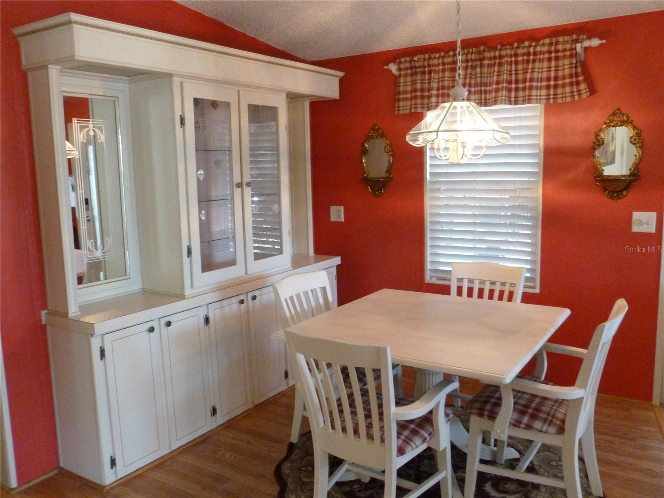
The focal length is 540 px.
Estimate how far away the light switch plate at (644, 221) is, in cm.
316.4
